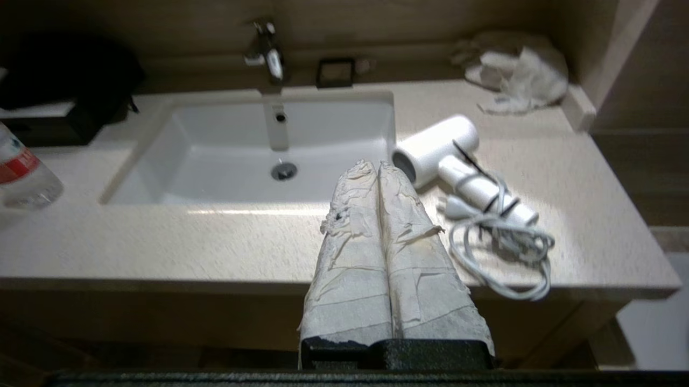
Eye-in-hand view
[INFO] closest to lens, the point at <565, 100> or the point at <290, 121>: The point at <565, 100>.
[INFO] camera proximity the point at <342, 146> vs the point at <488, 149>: The point at <488, 149>.
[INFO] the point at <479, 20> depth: 71.0 centimetres.
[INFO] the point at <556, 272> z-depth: 42.8 centimetres.
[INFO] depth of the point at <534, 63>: 60.2 centimetres.
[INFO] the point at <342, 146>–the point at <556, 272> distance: 49.9 centimetres.
